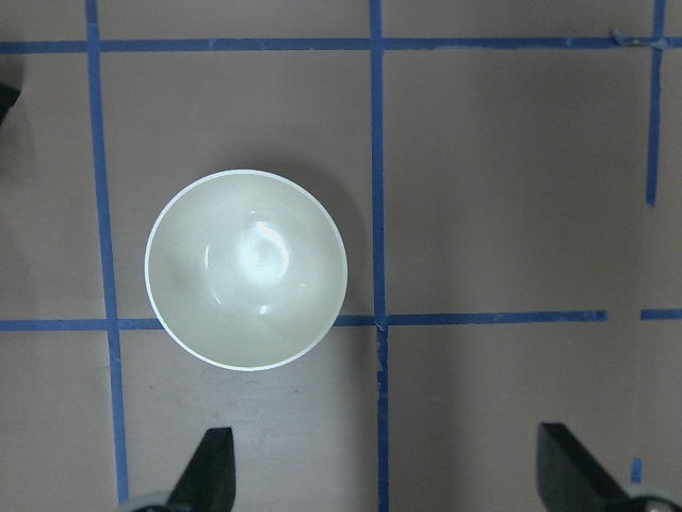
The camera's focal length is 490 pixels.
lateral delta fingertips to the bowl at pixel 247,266 Left 0.100 m
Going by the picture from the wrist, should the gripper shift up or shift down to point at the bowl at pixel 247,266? Up
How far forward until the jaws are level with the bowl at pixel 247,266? Approx. 0.282 m
